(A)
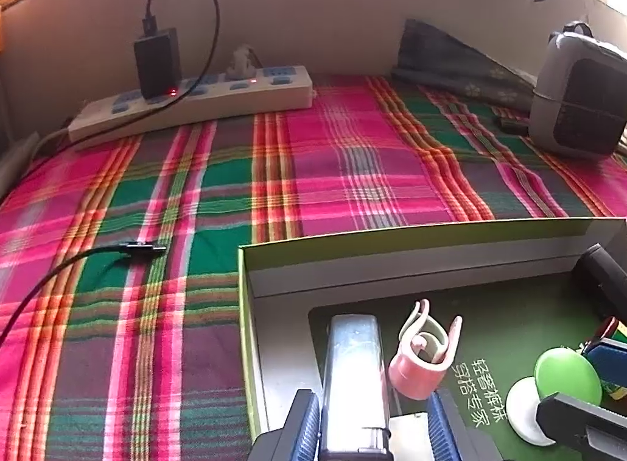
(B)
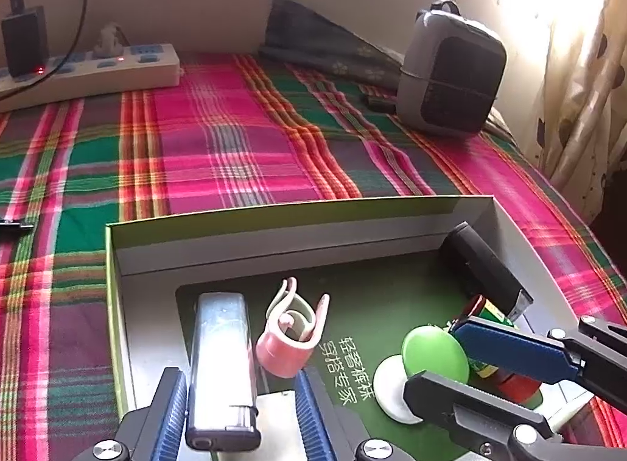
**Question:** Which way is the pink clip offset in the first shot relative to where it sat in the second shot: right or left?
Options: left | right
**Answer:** right

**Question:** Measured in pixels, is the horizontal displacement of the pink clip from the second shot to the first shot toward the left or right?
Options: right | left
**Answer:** right

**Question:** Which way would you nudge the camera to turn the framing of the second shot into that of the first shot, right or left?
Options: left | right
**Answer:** left

